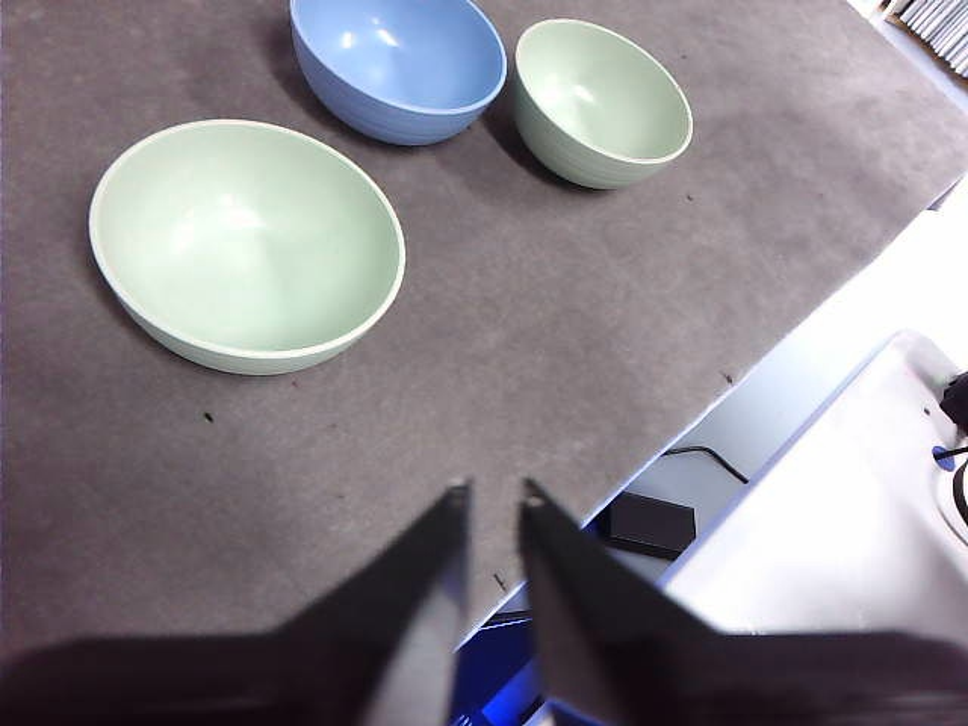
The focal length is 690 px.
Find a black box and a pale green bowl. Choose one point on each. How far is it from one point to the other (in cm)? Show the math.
Black box: pixel (651, 527), depth: about 128.9 cm
Pale green bowl: pixel (241, 241), depth: about 36.9 cm
Offset in the image plane: about 56.7 cm
Depth offset = 128.9 - 36.9 = 92.0 cm
Straight-line distance = sqrt(offset in the image plane^2 + depth offset^2) = sqrt(56.7^2 + 92.0^2) = 108.1 cm
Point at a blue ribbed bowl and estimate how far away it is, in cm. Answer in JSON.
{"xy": [395, 62], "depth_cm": 49.0}
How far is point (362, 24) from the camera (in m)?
0.48
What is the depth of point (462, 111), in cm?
41.4
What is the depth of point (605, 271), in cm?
47.1
